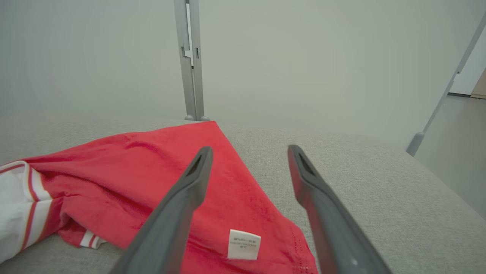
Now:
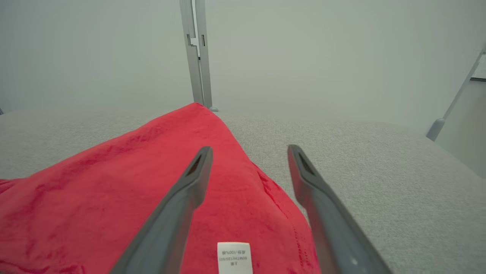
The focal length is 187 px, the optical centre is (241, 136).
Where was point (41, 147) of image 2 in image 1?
[35, 152]
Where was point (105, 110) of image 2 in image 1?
[98, 118]
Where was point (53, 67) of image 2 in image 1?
[46, 72]
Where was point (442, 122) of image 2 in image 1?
[422, 136]
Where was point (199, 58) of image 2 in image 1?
[192, 67]
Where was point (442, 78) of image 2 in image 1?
[420, 95]
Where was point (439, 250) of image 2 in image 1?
[403, 253]
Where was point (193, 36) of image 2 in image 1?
[188, 49]
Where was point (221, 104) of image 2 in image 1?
[212, 114]
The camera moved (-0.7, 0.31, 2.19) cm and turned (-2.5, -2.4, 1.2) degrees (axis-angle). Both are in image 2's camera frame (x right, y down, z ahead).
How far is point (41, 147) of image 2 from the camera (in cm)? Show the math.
Match in image 1: (35, 152)
Lens distortion: too large to triangulate
Depth by eye ≈ 29.8 cm
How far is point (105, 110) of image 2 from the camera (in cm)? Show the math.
Match in image 1: (98, 118)
Lens distortion: small
Without the rotation = (98, 118) rotated by (2.5, 2.4, -1.2) degrees = (109, 113)
Parallax in x = 109 − 105 = 4 px, too small to triangulate
Depth by eye ≈ 42.9 cm
